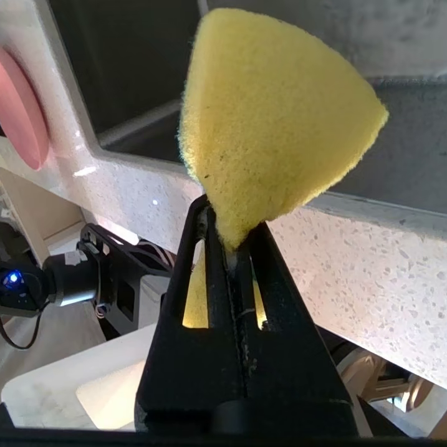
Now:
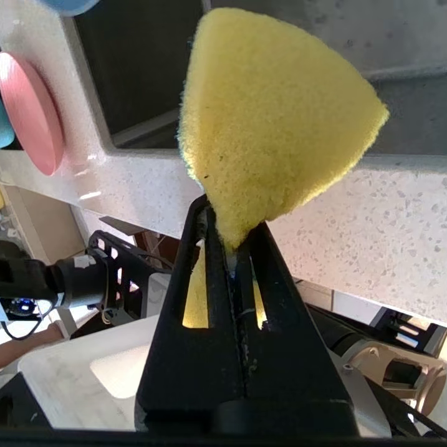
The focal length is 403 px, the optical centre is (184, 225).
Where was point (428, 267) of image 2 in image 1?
[430, 330]
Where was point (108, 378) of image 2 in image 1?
[95, 406]
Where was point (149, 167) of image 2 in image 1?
[136, 176]
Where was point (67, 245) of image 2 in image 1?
[63, 219]
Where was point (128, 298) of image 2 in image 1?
[121, 295]
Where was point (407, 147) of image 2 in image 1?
[413, 195]
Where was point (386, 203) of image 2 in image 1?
[385, 259]
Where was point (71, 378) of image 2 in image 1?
[55, 408]
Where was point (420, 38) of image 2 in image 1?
[432, 41]
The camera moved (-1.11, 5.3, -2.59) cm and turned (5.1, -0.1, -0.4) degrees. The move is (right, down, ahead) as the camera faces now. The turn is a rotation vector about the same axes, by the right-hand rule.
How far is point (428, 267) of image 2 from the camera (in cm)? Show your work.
In image 1: (430, 330)
Lens distortion: small
Without the rotation = (430, 330) rotated by (-5.1, 0.1, 0.4) degrees = (437, 371)
Disparity in y = 371 - 267 = 104 px
Pixels from centre = 371 - 225 = 146 px
Depth = (focal length * move down - pixels from centre * move ahead) / disparity = (403 * 5.3 - 146 * (-2.59)) / 104 = (2135.9 - (-378.14)) / 104 = 2514.04 / 104 = 24.2 cm
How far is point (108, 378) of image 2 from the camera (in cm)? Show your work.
In image 1: (95, 406)
Lens distortion: small
Without the rotation = (95, 406) rotated by (-5.1, 0.1, 0.4) degrees = (90, 450)
Disparity in y = 450 - 378 = 72 px
Pixels from centre = 450 - 225 = 225 px
Depth = (focal length * move down - pixels from centre * move ahead) / disparity = (403 * 5.3 - 225 * (-2.59)) / 72 = (2135.9 - (-582.75)) / 72 = 2718.65 / 72 = 37.8 cm
